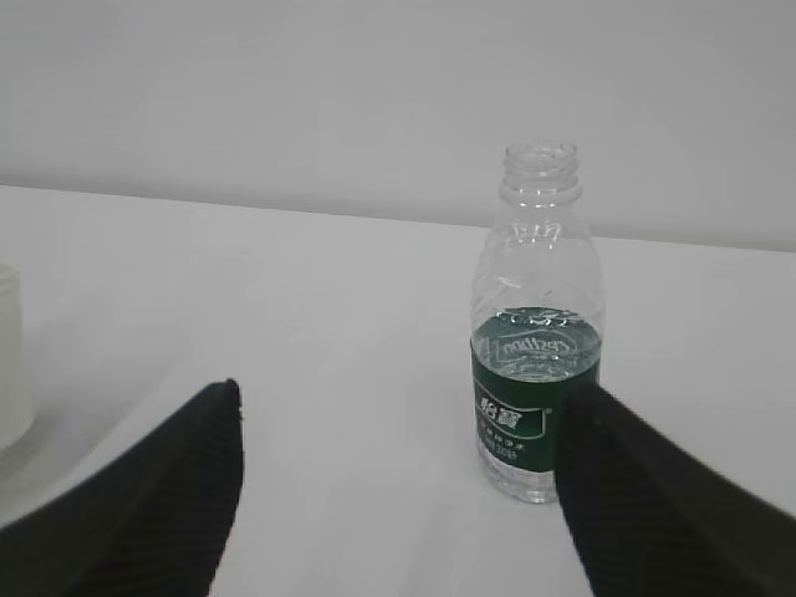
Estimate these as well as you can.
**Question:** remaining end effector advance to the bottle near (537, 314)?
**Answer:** about 12.1 centimetres

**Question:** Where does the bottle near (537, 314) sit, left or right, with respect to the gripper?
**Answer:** right

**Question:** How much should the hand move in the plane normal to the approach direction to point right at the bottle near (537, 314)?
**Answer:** right 6.1 centimetres and down 4.6 centimetres

